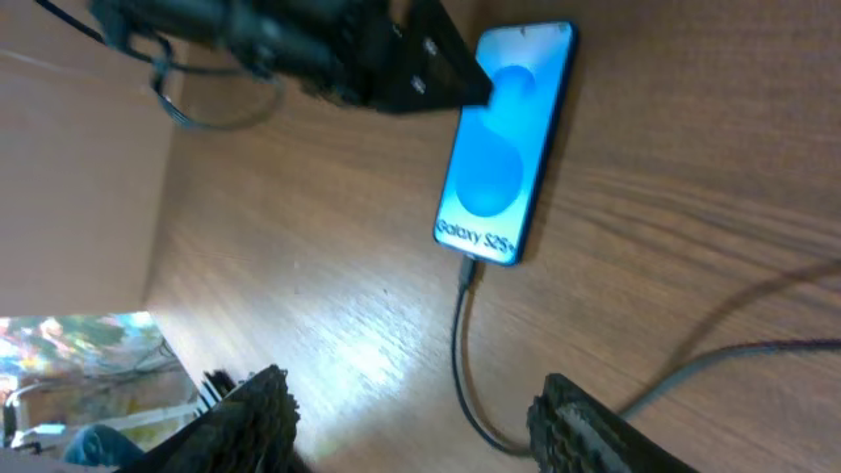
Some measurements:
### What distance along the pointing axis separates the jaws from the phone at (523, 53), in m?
0.237 m.

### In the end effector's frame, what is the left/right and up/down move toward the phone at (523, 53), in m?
Right 0.070 m, up 0.064 m.

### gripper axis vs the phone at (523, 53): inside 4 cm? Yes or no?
No.

